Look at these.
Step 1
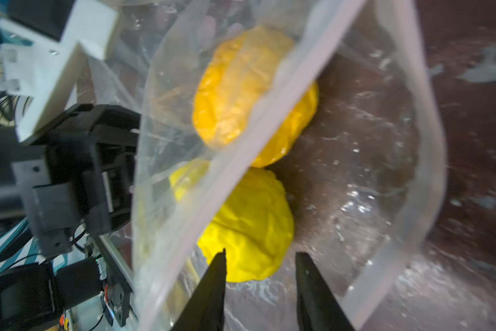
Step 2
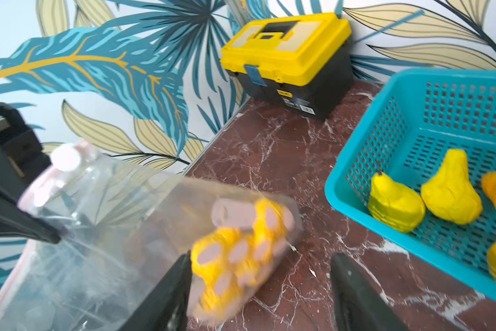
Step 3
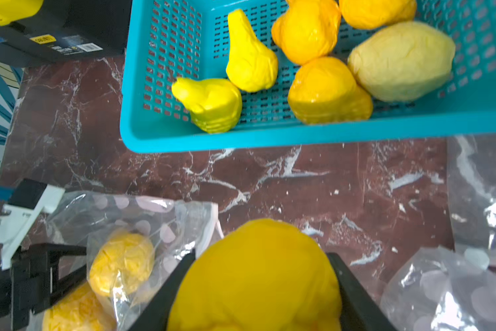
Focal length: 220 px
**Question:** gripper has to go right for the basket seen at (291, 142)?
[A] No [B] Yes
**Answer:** [B]

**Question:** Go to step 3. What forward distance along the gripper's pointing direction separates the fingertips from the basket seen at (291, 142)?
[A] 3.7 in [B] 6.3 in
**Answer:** [A]

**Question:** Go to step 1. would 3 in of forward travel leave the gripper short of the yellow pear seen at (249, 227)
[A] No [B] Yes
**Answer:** [A]

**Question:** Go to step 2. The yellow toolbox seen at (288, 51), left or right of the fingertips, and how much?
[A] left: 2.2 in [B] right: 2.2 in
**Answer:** [B]

